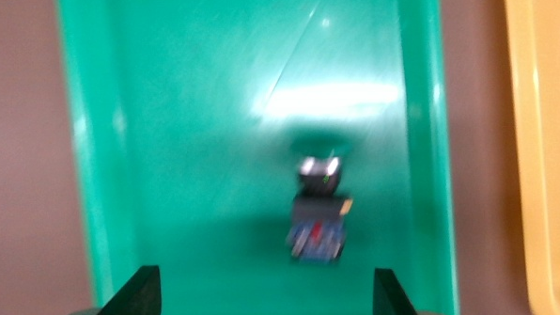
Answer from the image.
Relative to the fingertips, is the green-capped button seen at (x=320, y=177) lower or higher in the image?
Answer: higher
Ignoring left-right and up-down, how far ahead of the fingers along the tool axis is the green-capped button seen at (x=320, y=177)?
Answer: 7.3 cm
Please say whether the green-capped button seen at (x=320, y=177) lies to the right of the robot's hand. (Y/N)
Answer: Y
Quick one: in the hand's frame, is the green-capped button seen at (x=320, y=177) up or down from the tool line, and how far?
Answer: up 3.1 cm
